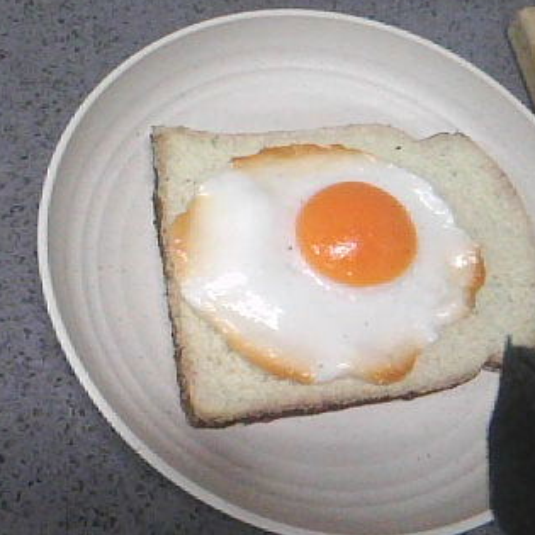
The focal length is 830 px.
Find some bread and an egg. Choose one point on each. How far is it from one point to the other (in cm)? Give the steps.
Bread: at (225, 389), depth ≈ 26.0 cm
Egg: at (326, 259), depth ≈ 27.8 cm
Difference in the image plane ≈ 5.2 cm
Depth difference = 27.8 - 26.0 = 1.8 cm
Total distance = √(difference in the image plane² + depth difference²) = √(5.2² + 1.8²) = 5.5 cm
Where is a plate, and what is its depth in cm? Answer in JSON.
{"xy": [388, 474], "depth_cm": 26.8}
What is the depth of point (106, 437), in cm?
26.5
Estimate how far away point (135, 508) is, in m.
0.256
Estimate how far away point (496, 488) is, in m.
0.102
